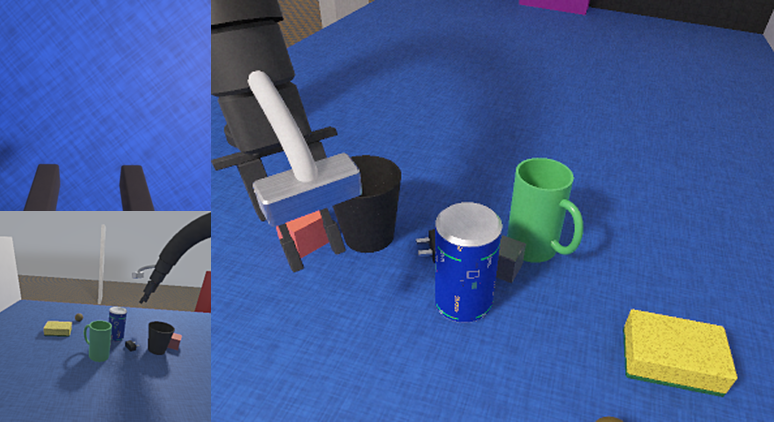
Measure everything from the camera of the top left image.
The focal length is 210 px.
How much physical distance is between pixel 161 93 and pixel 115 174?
0.318 ft

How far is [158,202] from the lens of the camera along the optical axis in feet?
0.753

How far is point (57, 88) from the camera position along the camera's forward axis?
21.4 centimetres

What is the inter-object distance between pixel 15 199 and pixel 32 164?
0.148 feet

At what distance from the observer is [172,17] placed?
208 mm

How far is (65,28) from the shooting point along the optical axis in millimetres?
208

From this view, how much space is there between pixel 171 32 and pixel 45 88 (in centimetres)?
13.6

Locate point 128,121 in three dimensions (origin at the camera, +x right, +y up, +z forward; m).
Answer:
(0.024, -0.016, 0.219)

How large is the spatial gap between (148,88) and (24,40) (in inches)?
5.32

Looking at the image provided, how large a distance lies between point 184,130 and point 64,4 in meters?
0.174

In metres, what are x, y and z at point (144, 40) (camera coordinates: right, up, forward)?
(0.038, 0.064, 0.210)

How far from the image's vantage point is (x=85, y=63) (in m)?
0.212

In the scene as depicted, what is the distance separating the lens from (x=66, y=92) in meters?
0.215

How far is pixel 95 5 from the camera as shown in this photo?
205 millimetres

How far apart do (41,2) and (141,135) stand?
6.58 inches

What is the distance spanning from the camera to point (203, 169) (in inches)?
8.88

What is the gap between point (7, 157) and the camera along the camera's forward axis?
222 mm

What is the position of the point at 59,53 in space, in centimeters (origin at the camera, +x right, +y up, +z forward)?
(-4.6, 5.3, 21.0)
